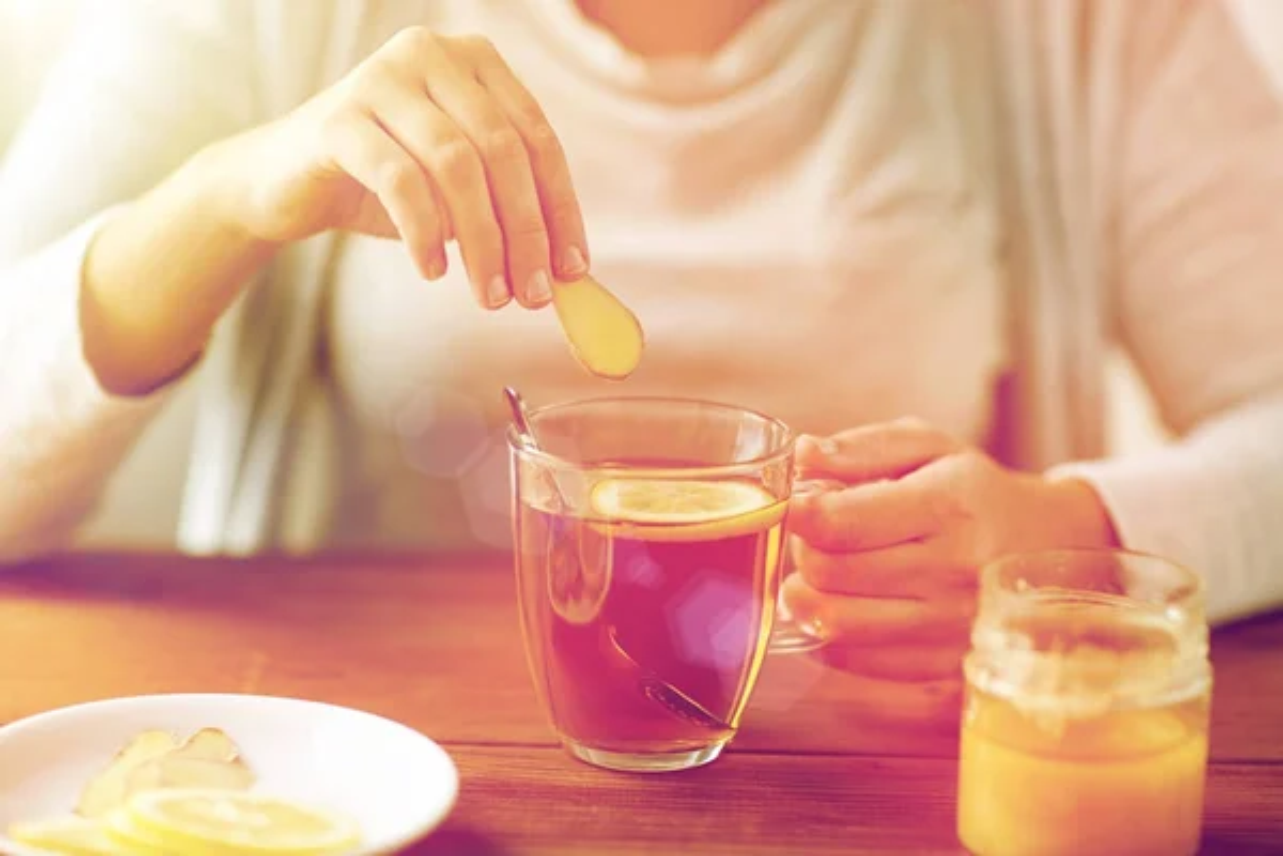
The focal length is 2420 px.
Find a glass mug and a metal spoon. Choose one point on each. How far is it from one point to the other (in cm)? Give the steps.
Glass mug: pixel (651, 570), depth ≈ 69.5 cm
Metal spoon: pixel (644, 675), depth ≈ 70.6 cm
Difference across the image ≈ 3.1 cm
Depth difference = 70.6 − 69.5 = 1.1 cm
Distance = √(difference across the image² + depth difference²) = √(3.1² + 1.1²) = 3.3 cm
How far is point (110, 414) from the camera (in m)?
0.914
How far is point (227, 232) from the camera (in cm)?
87.2
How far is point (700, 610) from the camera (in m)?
0.704
